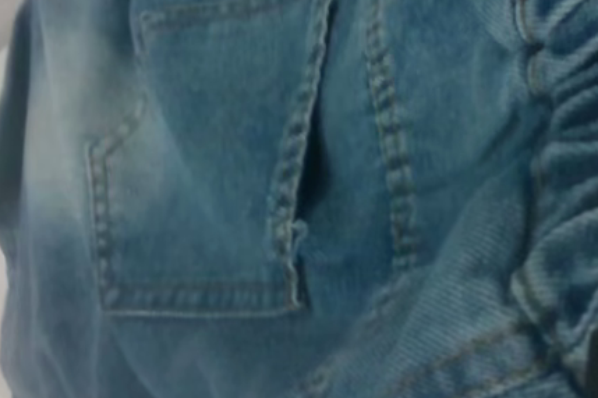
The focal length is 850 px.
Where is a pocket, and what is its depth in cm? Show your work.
Pixel: (197, 174)
Endpoints: (186, 315), (222, 1)
Span in the image = √((222 - 186)² + (315 - 1)²) = 316 px
Physical span ≈ 10.4 cm
Depth = focal length × physical span / span in the image = 850 × 10.4 / 316 = 28.0 cm
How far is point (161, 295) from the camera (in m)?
0.277
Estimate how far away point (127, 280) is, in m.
0.290
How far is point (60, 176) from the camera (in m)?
0.342
